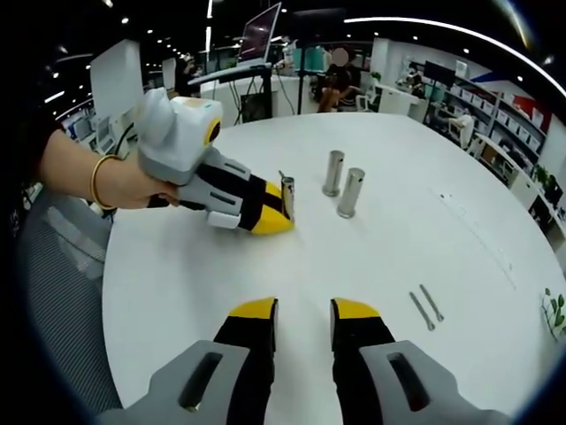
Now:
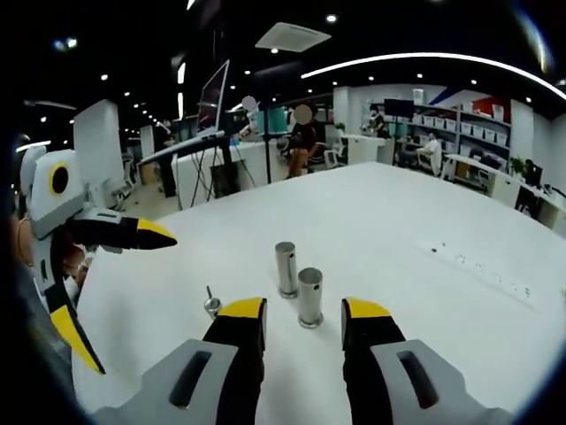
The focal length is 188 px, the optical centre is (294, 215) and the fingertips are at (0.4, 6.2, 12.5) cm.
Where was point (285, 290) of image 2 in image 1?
[328, 189]
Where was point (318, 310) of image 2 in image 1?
[354, 206]
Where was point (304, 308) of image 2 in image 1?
[344, 201]
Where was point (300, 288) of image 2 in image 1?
[342, 187]
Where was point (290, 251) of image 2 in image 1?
[340, 156]
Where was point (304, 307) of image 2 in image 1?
[344, 200]
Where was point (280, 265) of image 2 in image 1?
[331, 167]
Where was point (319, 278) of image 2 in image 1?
[363, 176]
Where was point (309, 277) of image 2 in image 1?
[355, 172]
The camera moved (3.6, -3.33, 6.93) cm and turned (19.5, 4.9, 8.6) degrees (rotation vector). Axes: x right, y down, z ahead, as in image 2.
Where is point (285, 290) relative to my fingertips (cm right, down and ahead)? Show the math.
Same point in image 1: (328, 189)
Lens distortion: too large to triangulate
Depth by eye ≈ 19.6 cm
Right of the camera ≈ -1.1 cm
Down from the camera ≈ 8.3 cm
Offset = (right, down, depth) − fingertips = (-1.1, 8.3, 19.6) − (0.4, 6.2, 12.5) = (-1.5, 2.1, 7.1) cm
Between the fingers? no
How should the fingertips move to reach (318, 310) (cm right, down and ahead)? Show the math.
Same point in image 1: (354, 206)
Lens distortion: too large to triangulate
Depth by eye ≈ 15.5 cm
Right of the camera ≈ 2.2 cm
Down from the camera ≈ 8.6 cm
Offset = (right, down, depth) − fingertips = (2.2, 8.6, 15.5) − (0.4, 6.2, 12.5) = (1.8, 2.4, 3.0) cm
Between the fingers? no
